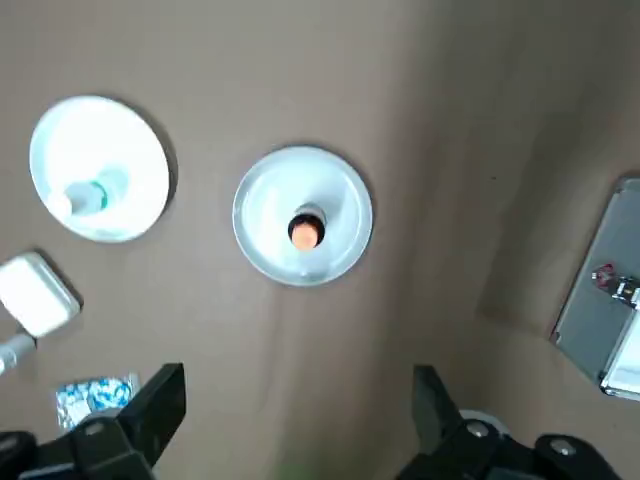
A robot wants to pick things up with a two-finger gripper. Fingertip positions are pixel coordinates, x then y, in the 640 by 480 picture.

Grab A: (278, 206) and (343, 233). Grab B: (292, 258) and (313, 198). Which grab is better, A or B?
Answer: B

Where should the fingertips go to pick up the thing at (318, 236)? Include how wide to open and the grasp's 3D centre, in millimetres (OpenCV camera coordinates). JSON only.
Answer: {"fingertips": [[300, 253], [312, 205]], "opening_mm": 60, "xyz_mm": [-18, -18, 459]}

